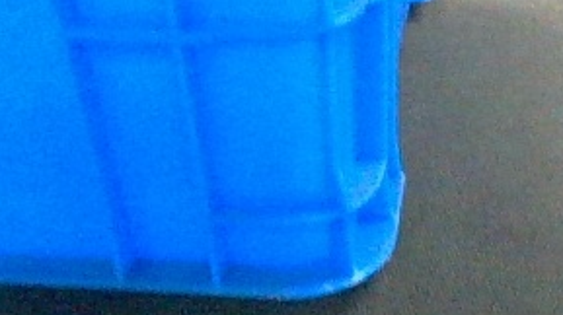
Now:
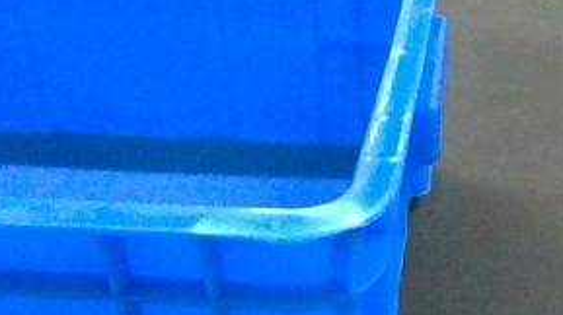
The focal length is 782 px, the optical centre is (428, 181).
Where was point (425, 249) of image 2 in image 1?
[428, 50]
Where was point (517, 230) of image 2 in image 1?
[533, 37]
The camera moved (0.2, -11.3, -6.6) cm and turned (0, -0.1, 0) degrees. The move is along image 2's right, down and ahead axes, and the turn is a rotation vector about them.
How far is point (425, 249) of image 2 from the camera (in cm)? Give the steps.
Same point in image 1: (428, 50)
Lens distortion: small
With the camera's turn undone = (428, 50) rotated by (0, 0.1, 0) degrees = (429, 50)
Parallax in y = 50 - 249 = -199 px
Pixels from centre = 50 - 181 = -131 px
Depth = (focal length * move down - pixels from centre * move ahead) / parallax = (782 * (-11.3) - (-131) * (-6.6)) / (-199) = (-8836.6 - 864.6) / (-199) = -9701.2 / (-199) = 48.7 cm
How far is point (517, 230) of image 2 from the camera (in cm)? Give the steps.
Same point in image 1: (533, 37)
Lens distortion: small
With the camera's turn undone = (533, 37) rotated by (0, 0.1, 0) degrees = (534, 37)
Parallax in y = 37 - 230 = -193 px
Pixels from centre = 37 - 181 = -144 px
Depth = (focal length * move down - pixels from centre * move ahead) / parallax = (782 * (-11.3) - (-144) * (-6.6)) / (-193) = (-8836.6 - 950.4) / (-193) = -9787 / (-193) = 50.7 cm
